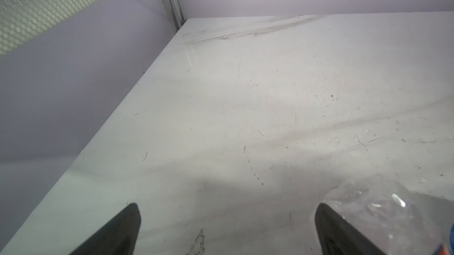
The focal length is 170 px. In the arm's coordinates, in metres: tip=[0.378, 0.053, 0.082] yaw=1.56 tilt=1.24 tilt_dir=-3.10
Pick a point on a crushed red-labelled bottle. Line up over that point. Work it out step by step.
Crushed red-labelled bottle: pixel (387, 225)
Spot straight below the gripper: (238, 240)
Error right in the picture ≈ 0.115 m
Error up in the picture ≈ 0.006 m
Picture right, in the arm's axes = (cos(yaw), sin(yaw)) = (cos(1.56), sin(1.56)) = (0.011, 1.000)
Picture up, in the arm's axes = (-sin(yaw), cos(yaw)) = (-1.000, 0.011)
Move = error right · picture right + error up · picture up = 0.115 · (0.011, 1.000) + 0.006 · (-1.000, 0.011) = (-0.005, 0.115) m
Goal = tip + move = (0.378, 0.053) + (-0.005, 0.115) = (0.373, 0.168) m
Length of the move = √((-0.005)² + 0.115²) = 0.115 m
Lined up before the move (within 0.02 m)? 0.115 ≥ 0.02, so no
